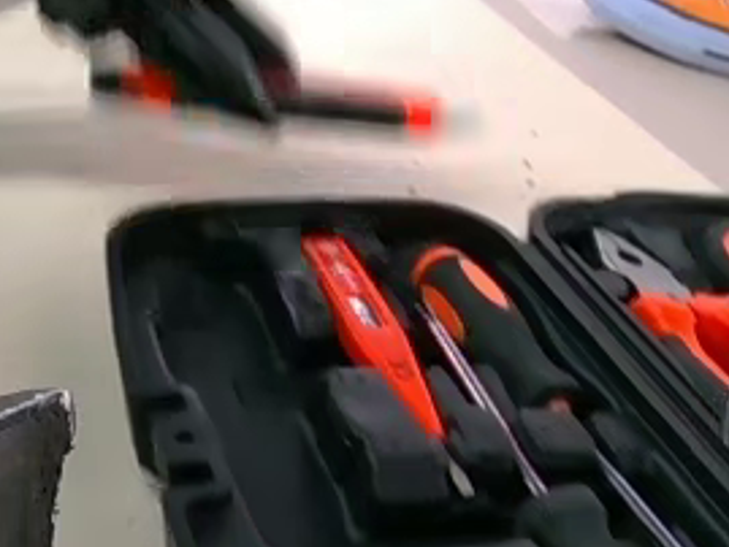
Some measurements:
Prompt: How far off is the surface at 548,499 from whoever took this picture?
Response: 10.3 inches

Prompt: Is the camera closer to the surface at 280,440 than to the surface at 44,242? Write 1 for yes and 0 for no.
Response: 1

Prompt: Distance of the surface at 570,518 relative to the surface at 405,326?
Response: 3.9 inches

